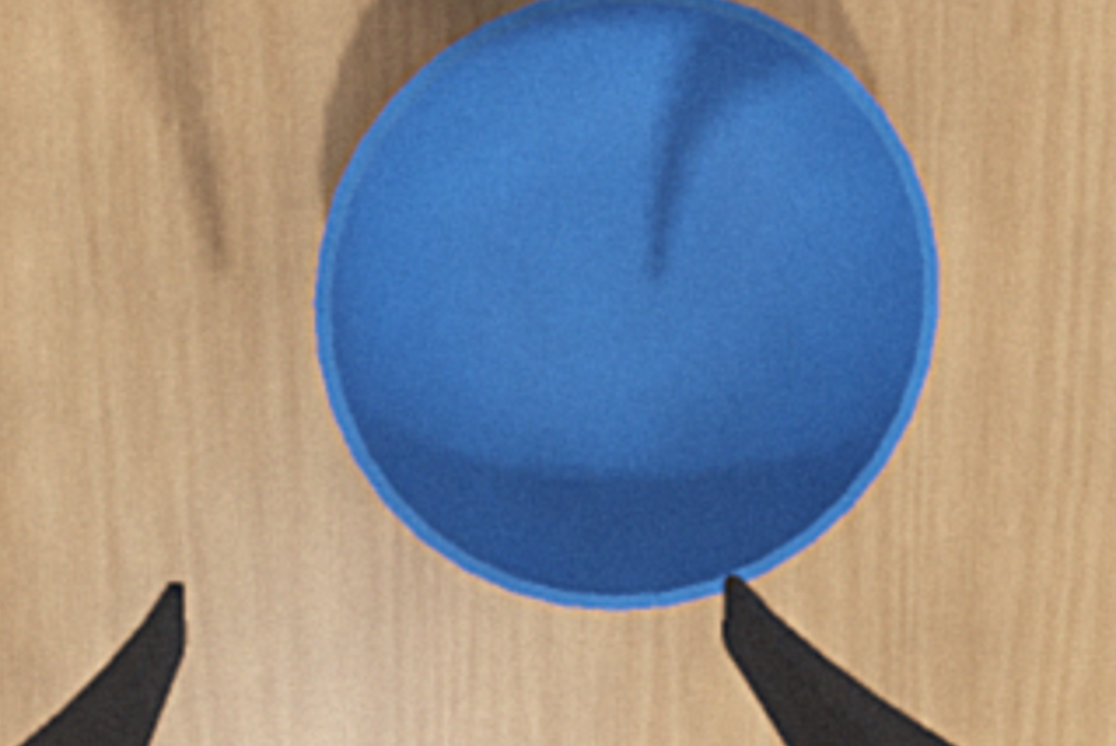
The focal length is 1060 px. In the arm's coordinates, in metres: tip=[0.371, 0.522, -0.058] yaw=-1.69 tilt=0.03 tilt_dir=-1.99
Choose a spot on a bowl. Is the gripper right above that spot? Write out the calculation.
Bowl: at (627, 299)
Going straight down, the gripper lands at: (437, 518)
Offset right in the picture ~ 0.042 m
Offset up in the picture ~ 0.037 m
Picture right, in the arm's axes = (cos(yaw), sin(yaw)) = (cos(-1.69), sin(-1.69)) = (-0.119, -0.993)
Picture up, in the arm's axes = (-sin(yaw), cos(yaw)) = (0.993, -0.119)
Move = offset right * picture right + offset up * picture up = 0.042 * (-0.119, -0.993) + 0.037 * (0.993, -0.119) = (0.032, -0.046) m
Target = tip + move = (0.371, 0.522) + (0.032, -0.046) = (0.403, 0.476) m
Distance to move = sqrt(0.032**2 + (-0.046)**2) = 0.056 m
Lined up (within 0.02 m)? 0.056 >= 0.02, so no
